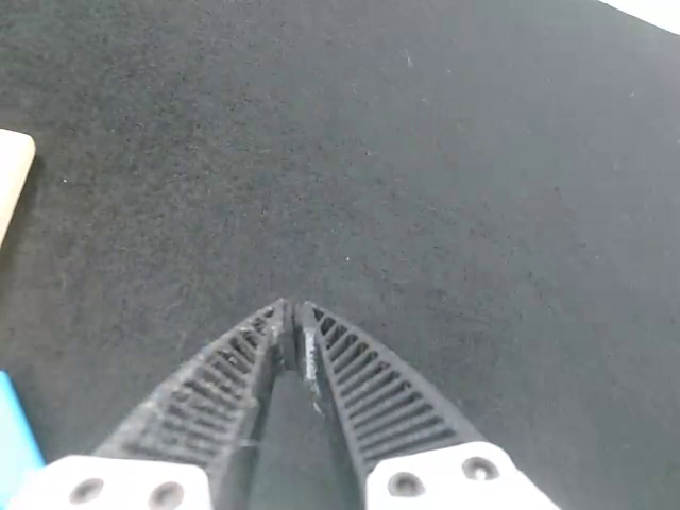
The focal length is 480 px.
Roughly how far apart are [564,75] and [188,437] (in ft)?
1.10

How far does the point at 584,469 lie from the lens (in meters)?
0.20

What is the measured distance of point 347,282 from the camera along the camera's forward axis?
0.20 m

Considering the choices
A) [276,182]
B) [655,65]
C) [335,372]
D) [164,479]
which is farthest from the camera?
[655,65]

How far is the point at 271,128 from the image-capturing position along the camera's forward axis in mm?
225

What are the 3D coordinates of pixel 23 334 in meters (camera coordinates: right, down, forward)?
(-0.100, 0.028, 0.156)

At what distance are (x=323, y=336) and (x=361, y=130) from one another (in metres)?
0.15

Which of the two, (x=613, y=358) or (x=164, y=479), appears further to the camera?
(x=613, y=358)

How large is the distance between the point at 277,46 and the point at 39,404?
0.631 ft

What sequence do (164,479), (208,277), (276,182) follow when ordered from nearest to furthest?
(164,479), (208,277), (276,182)

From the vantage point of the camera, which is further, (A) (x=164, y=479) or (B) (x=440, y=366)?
(B) (x=440, y=366)

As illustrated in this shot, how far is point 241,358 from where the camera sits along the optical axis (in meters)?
0.11

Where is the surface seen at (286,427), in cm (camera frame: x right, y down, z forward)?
(-1.7, 6.3, 17.0)

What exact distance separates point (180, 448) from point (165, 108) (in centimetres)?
16.6

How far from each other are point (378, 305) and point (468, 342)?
4.3 centimetres

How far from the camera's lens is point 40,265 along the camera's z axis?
0.546 ft

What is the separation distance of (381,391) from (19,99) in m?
0.18

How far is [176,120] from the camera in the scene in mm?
210

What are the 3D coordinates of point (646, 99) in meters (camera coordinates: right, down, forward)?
(0.223, -0.106, 0.345)

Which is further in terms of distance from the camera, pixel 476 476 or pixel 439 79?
pixel 439 79

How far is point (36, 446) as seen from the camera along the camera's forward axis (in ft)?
0.46

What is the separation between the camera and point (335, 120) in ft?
0.79

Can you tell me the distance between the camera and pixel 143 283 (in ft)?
0.57
